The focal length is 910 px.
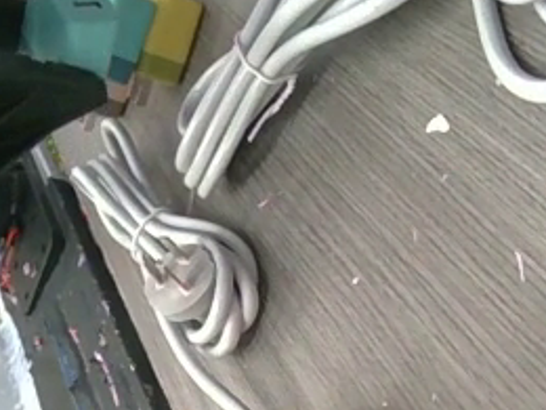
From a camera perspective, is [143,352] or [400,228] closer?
[400,228]

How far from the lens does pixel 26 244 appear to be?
2.116 feet

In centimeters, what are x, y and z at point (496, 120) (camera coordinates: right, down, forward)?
(6.9, -2.5, 29.9)

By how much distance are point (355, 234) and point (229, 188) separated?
0.100m

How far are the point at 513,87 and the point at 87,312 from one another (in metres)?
0.339

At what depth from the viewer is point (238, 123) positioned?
38.1cm

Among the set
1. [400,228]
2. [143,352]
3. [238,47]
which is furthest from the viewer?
[143,352]

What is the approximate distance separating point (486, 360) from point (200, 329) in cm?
14.1

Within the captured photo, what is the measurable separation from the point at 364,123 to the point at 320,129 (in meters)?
0.029

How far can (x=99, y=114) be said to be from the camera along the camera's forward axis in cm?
57.3

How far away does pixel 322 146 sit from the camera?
0.376 metres

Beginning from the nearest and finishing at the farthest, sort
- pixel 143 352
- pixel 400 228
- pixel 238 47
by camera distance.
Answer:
pixel 400 228 < pixel 238 47 < pixel 143 352

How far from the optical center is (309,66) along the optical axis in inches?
15.58

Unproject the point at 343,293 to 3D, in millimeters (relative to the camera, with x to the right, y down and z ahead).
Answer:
(26, 34, 346)

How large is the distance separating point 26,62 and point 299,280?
0.455 feet

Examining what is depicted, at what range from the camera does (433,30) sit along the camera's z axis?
333mm

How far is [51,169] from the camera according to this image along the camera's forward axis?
2.119 ft

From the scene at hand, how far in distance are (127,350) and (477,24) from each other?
0.269m

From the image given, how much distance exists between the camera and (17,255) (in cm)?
65.5

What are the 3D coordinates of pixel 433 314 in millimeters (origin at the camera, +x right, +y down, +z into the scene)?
(52, 36, 303)

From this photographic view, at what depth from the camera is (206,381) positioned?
1.282ft
